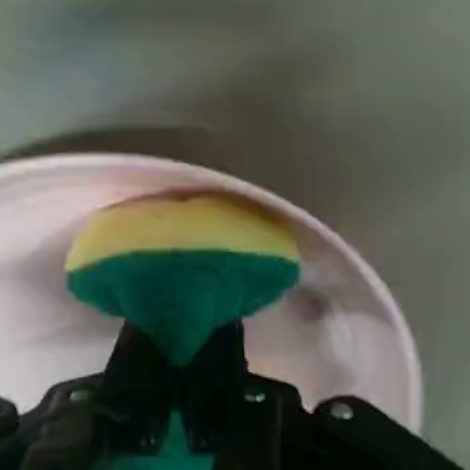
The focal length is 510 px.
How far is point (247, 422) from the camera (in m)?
0.09
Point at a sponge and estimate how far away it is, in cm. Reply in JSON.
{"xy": [183, 274], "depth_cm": 13.2}
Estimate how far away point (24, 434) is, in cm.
9.3
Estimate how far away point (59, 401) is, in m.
0.10
